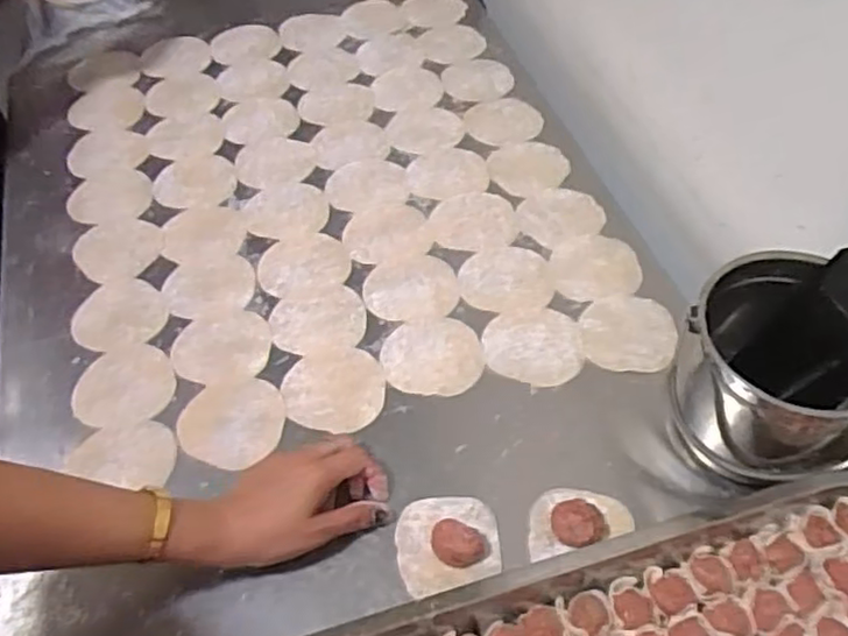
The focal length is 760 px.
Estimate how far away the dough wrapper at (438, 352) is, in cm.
66.2
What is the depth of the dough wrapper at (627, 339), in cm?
67.0
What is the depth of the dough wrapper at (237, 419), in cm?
63.1
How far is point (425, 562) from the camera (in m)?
0.544
